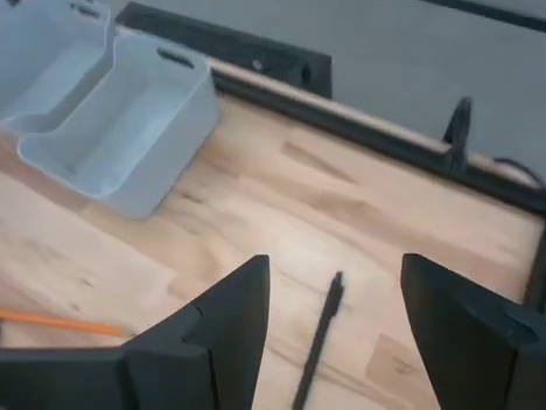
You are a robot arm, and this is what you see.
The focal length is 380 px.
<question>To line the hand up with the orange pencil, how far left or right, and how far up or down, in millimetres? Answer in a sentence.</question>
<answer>You'd go 324 millimeters left and 196 millimeters down.</answer>
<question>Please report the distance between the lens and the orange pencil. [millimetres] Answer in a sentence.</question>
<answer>The orange pencil sits about 398 millimeters away.</answer>
